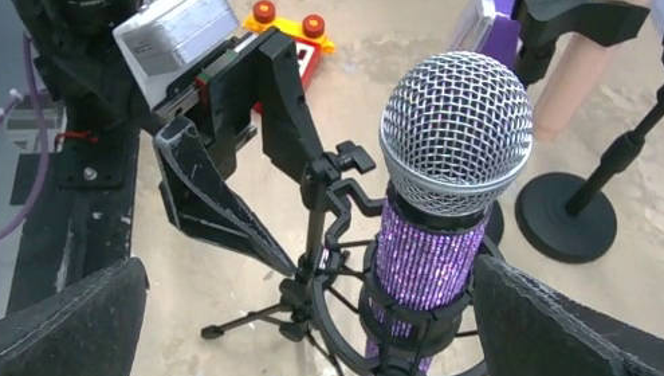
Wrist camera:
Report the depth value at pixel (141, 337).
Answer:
55 centimeters
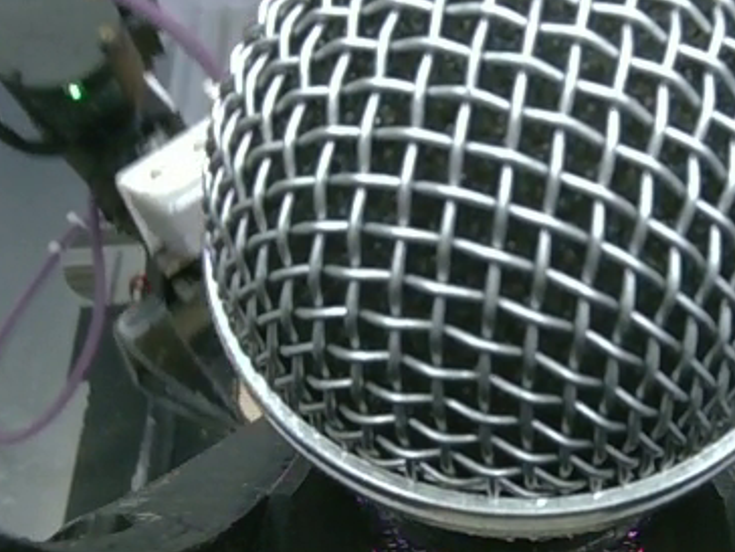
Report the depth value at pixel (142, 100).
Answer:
42 centimeters
